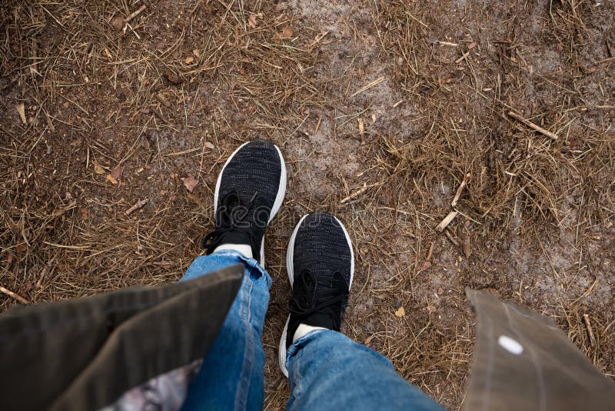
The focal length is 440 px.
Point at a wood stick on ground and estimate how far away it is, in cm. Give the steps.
Pixel: (533, 125)
Opposite edges: (508, 112), (558, 138)
Size in pixels = √((558 - 508)² + (138 - 112)²) = 56 px
Real size ≈ 8.5 cm
Depth = focal length × real size / size in pixels = 440 × 8.5 / 56 = 66.8 cm
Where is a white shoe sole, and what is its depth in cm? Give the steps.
Pixel: (291, 280)
Opposite edges: (282, 372), (333, 217)
Size in pixels = √((333 - 282)² + (372 - 217)²) = 163 px
Real size ≈ 23.6 cm
Depth = focal length × real size / size in pixels = 440 × 23.6 / 163 = 63.7 cm
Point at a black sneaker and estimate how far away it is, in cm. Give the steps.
Pixel: (317, 275)
Opposite edges: (287, 375), (329, 214)
Size in pixels = √((329 - 287)² + (375 - 214)²) = 166 px
Real size ≈ 24.9 cm
Depth = focal length × real size / size in pixels = 440 × 24.9 / 166 = 66.0 cm
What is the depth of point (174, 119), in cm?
64.2
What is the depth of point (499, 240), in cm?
66.1
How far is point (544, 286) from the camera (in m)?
0.664
